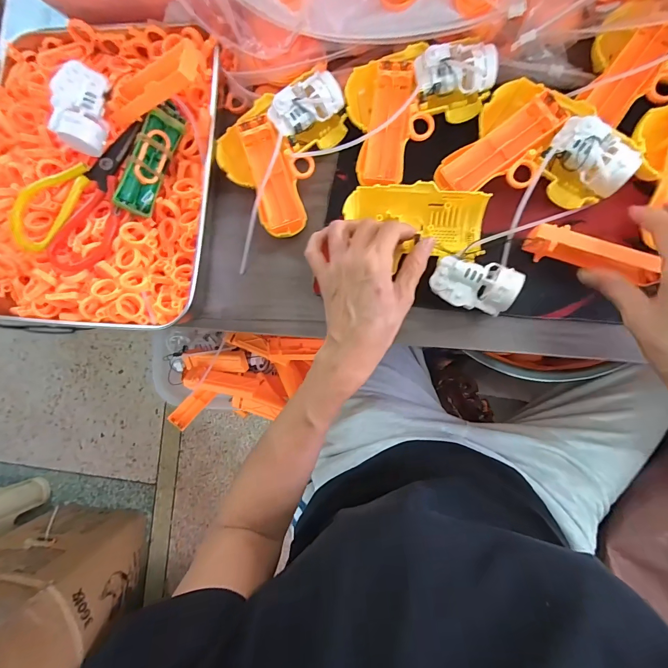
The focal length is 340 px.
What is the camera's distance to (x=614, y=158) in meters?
0.285

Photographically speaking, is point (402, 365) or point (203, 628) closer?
point (203, 628)

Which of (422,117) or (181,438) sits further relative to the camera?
(181,438)

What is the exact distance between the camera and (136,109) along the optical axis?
1.085 ft

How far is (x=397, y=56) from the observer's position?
33.0cm

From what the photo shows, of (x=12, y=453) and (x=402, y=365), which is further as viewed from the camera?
(x=12, y=453)

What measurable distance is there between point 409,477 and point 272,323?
0.240 m

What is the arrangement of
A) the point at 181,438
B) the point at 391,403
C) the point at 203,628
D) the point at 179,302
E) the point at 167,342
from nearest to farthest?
1. the point at 203,628
2. the point at 179,302
3. the point at 391,403
4. the point at 167,342
5. the point at 181,438

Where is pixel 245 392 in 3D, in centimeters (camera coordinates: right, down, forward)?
(-13.4, 9.0, 52.4)

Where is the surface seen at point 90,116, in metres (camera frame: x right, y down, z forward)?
(-0.220, -0.197, 0.311)

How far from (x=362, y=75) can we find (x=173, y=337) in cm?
47.2

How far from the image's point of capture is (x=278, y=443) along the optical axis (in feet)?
0.965

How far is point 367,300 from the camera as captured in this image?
275 mm

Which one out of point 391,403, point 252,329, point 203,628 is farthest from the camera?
point 391,403

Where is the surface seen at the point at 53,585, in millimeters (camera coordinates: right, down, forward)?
(-616, 551, 755)

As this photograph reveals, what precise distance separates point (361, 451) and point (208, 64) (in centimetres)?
44.8

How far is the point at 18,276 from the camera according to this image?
35.8 centimetres

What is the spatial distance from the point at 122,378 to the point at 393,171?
1123 mm

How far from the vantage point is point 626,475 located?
428mm

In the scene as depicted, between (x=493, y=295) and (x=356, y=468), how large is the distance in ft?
0.807

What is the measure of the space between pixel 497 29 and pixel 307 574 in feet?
1.613

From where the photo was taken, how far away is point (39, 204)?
1.092 feet

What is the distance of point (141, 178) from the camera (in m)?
0.325
